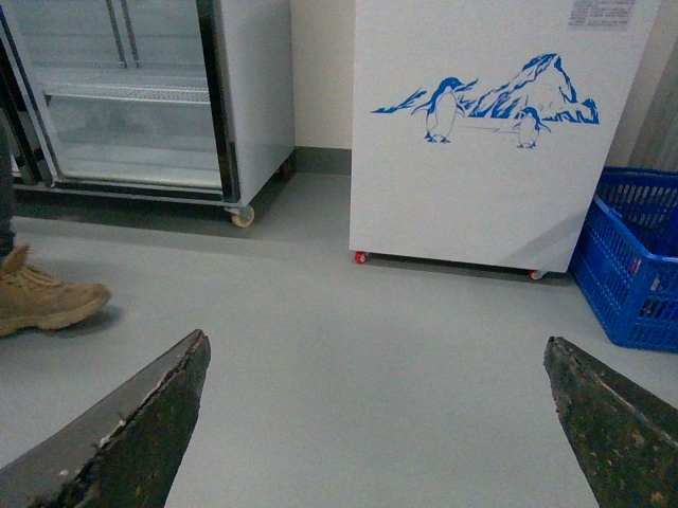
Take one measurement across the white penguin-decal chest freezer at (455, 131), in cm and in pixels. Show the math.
Real size ≈ 48.4 cm
Edge pixels: (354, 128), (612, 136)
Size in pixels = √((612 - 354)² + (136 - 128)²) = 258 px
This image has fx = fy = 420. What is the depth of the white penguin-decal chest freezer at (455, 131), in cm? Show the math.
Distance = focal length × real size / size in pixels = 420 × 48.4 / 258 = 78.8 cm
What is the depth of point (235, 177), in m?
0.98
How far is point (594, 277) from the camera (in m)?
0.87
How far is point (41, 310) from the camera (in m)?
0.81
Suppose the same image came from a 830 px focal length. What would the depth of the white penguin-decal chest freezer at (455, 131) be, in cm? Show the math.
Distance = focal length × real size / size in pixels = 830 × 48.4 / 258 = 155.7 cm
